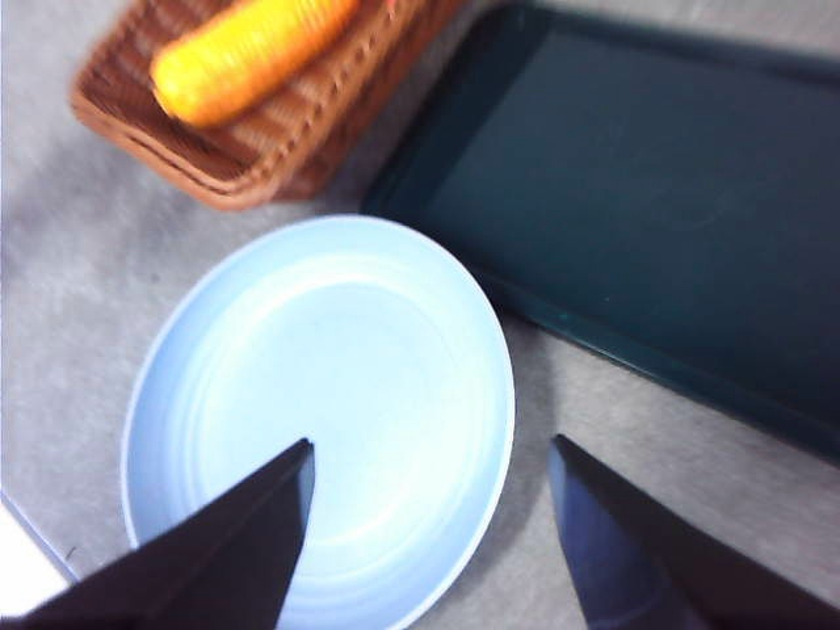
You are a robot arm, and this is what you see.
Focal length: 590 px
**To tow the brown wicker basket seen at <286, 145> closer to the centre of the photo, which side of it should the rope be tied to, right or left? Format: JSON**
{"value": "right"}

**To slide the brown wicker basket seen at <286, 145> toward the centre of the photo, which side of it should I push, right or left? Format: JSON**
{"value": "left"}

